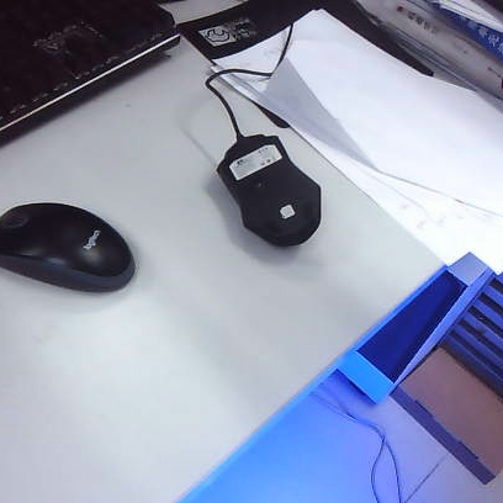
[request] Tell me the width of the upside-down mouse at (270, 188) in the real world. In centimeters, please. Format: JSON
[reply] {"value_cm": 6.2}
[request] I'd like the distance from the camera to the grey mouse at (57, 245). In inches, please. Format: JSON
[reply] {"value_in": 15.7}
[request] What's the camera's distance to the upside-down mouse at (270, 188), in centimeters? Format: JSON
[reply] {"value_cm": 46.8}
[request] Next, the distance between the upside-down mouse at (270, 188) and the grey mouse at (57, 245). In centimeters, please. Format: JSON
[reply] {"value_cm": 17.5}
